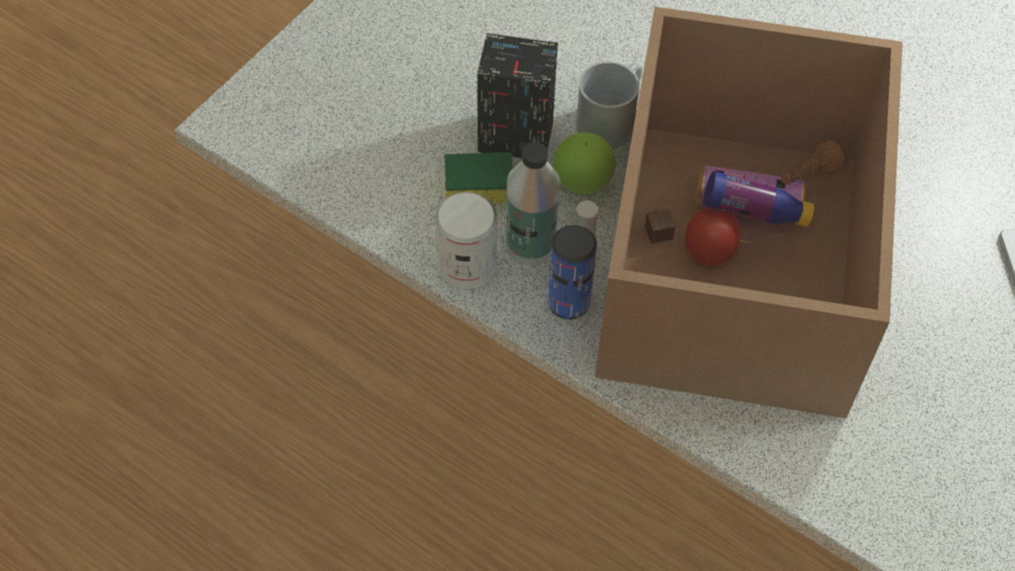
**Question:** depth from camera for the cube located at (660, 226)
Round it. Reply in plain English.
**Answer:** The camera sees the cube located at (660, 226) at a depth of 6 feet.

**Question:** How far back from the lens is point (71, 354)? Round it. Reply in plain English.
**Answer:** The depth of point (71, 354) is 8 feet.

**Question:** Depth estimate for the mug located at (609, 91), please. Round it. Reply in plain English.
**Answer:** The mug located at (609, 91) appears at a camera distance of 6 feet.

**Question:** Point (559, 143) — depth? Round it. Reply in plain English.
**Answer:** Point (559, 143) lies at roughly 6 feet from the camera.

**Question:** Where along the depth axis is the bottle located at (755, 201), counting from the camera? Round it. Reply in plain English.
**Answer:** From the viewpoint of this photo, the bottle located at (755, 201) is 6 feet away.

